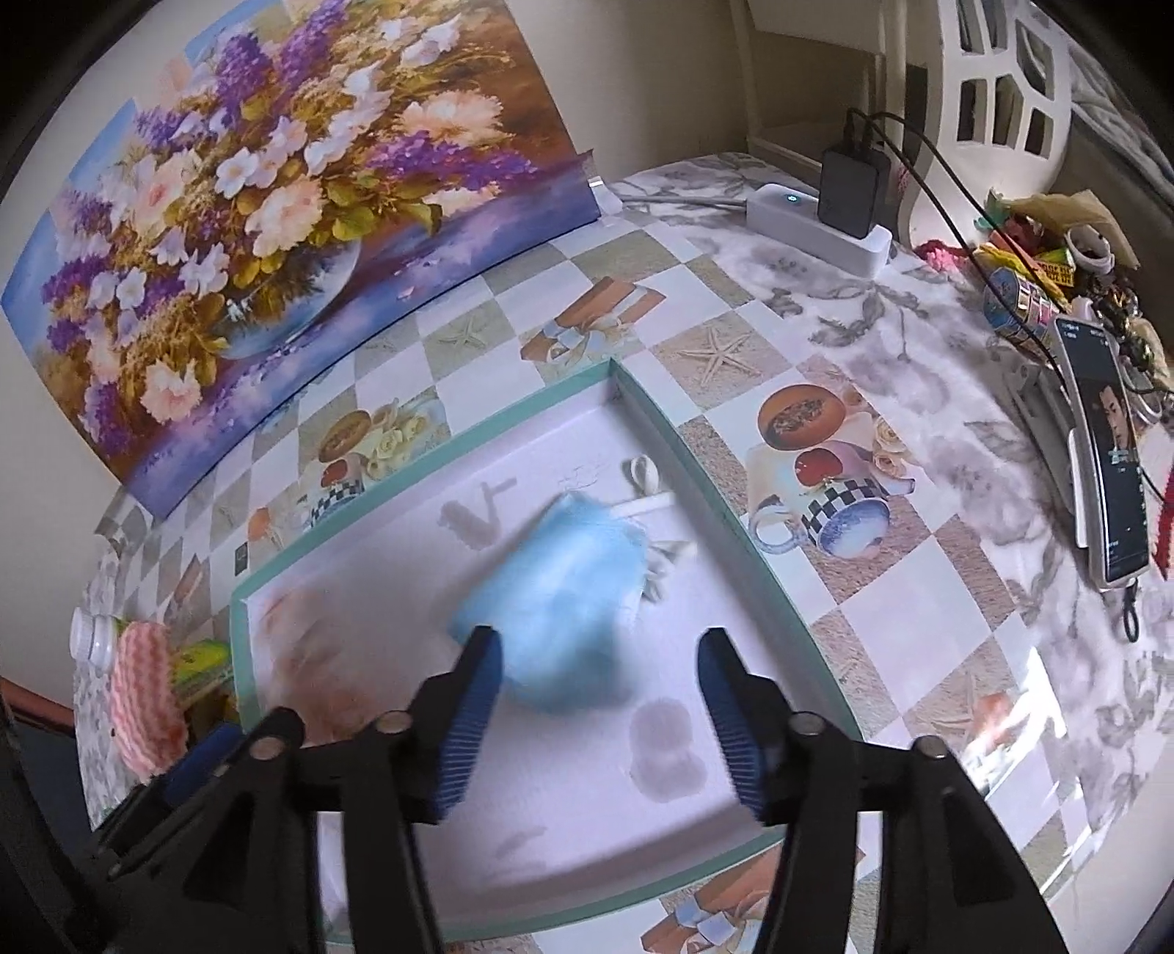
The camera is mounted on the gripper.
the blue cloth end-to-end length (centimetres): 9.4
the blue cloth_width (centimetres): 6.5
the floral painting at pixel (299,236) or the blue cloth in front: blue cloth
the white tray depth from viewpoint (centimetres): 16.2
